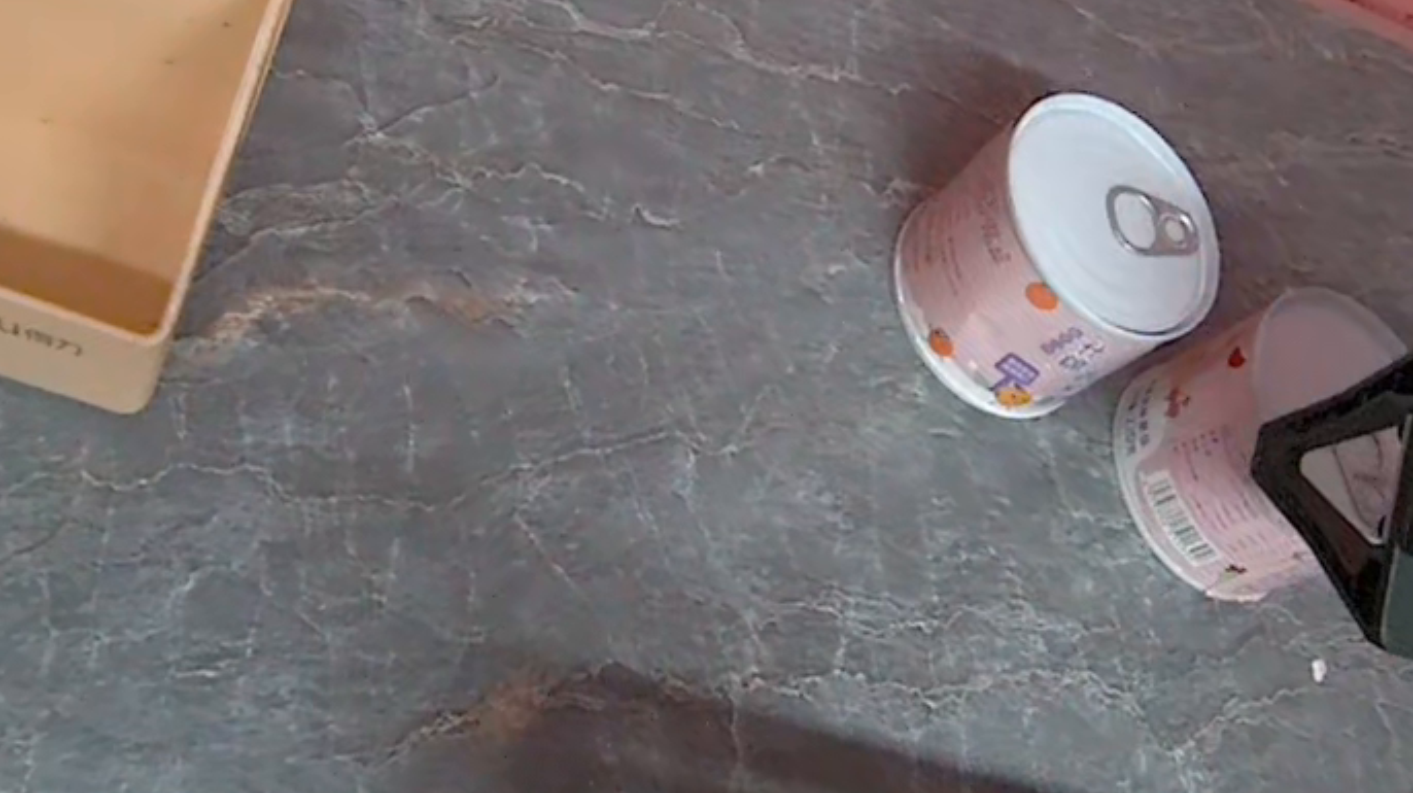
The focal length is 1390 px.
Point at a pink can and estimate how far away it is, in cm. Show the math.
Pixel: (1055, 256)
Edge pixels: (925, 358), (1186, 163)
Apparent size = √((1186 − 925)² + (358 − 163)²) = 326 px
Physical size ≈ 9.7 cm
Depth = focal length × physical size / apparent size = 1390 × 9.7 / 326 = 41.4 cm
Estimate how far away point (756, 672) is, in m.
0.369
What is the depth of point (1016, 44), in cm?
51.6
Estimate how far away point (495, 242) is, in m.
0.393
